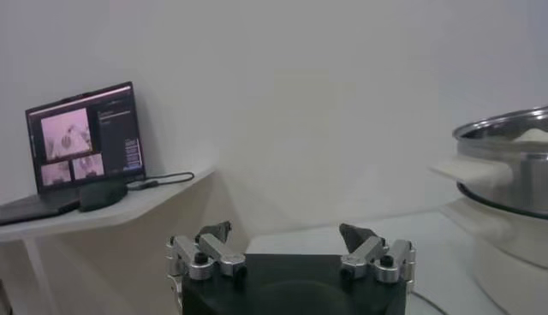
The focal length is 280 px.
Measured from the camera, the closer of the spot at (462, 282) and the spot at (159, 286) is the spot at (462, 282).
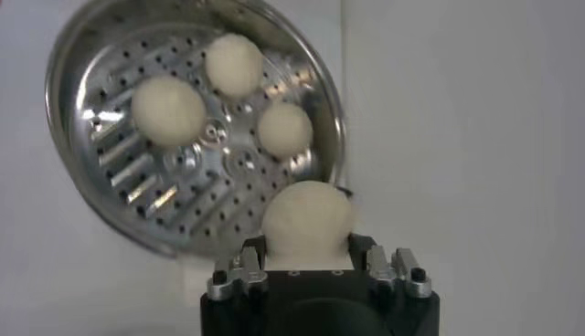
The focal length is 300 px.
Measured from the camera, the closer of the spot at (507, 102) and the spot at (558, 187) is the spot at (558, 187).
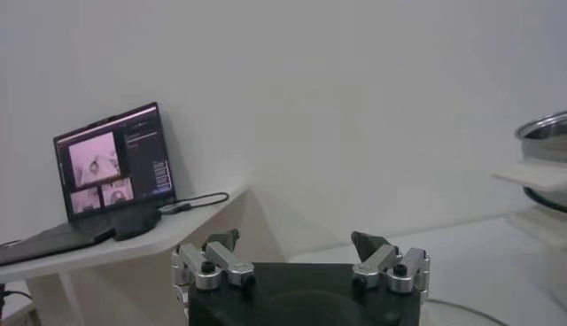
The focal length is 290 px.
Measured from the camera, the closer of the spot at (32, 249) and the spot at (123, 303) is the spot at (32, 249).
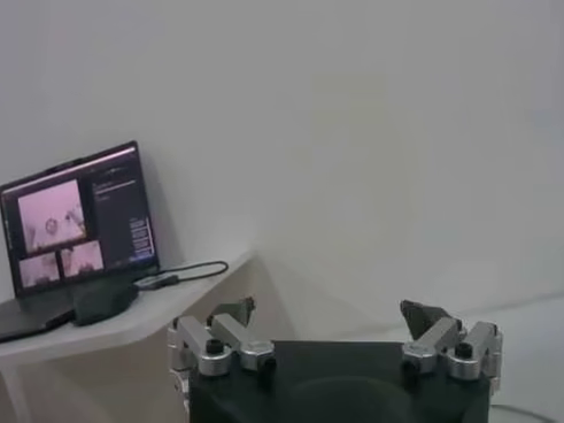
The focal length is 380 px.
Measured from the camera, the closer of the spot at (369, 333) and the spot at (32, 24) is the spot at (369, 333).
